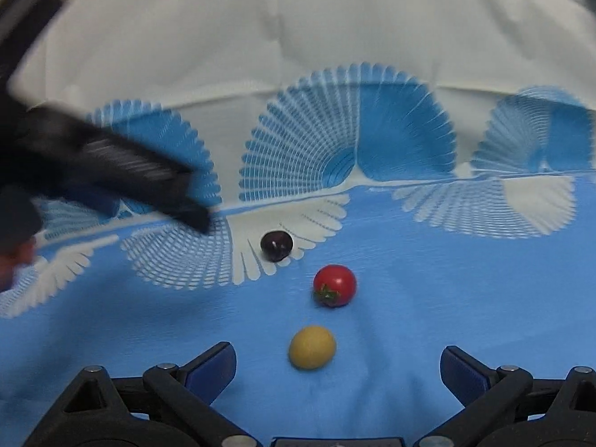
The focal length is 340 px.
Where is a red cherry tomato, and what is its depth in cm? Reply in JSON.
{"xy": [335, 285], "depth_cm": 23.8}
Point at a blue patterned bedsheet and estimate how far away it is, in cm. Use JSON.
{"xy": [521, 305], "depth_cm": 22.8}
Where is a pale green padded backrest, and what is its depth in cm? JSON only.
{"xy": [342, 36], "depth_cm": 32.2}
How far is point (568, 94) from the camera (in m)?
0.376
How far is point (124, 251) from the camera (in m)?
0.327
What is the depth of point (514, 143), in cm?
40.7
